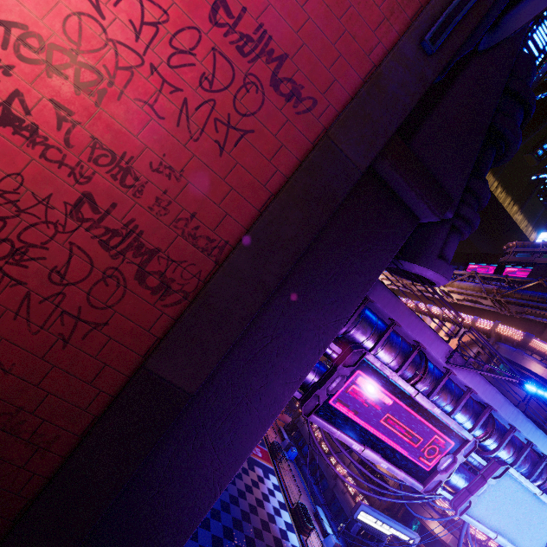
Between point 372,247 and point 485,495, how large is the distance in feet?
42.0

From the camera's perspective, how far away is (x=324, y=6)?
611cm

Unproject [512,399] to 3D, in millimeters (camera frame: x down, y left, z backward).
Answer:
(9411, -17901, -20723)

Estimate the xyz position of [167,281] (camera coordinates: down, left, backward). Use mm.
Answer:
(173, 2231, -5838)

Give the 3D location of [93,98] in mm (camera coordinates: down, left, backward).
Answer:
(-3266, 3359, -5152)

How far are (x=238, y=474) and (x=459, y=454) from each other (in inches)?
737

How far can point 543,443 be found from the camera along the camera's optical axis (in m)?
12.8

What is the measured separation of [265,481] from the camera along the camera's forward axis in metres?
25.0

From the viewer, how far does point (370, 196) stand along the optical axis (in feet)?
25.8

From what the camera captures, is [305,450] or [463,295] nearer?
[463,295]

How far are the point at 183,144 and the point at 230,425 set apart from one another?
23.0ft

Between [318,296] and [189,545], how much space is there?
55.4 feet

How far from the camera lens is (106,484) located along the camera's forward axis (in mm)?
5633

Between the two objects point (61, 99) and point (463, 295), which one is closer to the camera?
point (61, 99)

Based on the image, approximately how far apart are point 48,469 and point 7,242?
4564mm

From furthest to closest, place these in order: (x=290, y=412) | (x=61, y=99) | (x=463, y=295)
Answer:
(x=290, y=412), (x=463, y=295), (x=61, y=99)

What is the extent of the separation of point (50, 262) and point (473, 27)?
11009 mm

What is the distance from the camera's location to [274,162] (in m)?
6.18

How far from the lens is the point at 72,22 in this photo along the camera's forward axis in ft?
16.2

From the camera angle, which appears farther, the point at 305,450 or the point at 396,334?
the point at 305,450

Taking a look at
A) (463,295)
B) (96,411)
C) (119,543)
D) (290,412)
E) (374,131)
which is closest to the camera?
(96,411)

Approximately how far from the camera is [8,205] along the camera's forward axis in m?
4.98

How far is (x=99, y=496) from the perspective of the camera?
5.62 metres
